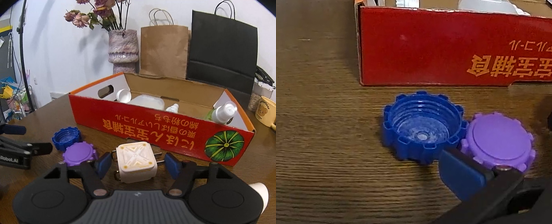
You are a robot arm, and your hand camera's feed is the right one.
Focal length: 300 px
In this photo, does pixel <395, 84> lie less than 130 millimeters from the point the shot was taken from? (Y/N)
N
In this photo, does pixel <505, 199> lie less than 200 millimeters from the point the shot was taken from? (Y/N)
Y
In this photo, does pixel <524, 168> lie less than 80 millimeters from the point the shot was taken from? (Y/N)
N
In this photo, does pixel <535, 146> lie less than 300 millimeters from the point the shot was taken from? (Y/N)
Y
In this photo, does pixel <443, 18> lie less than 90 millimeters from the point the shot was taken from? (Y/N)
N
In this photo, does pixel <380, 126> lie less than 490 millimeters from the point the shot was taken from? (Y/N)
Y
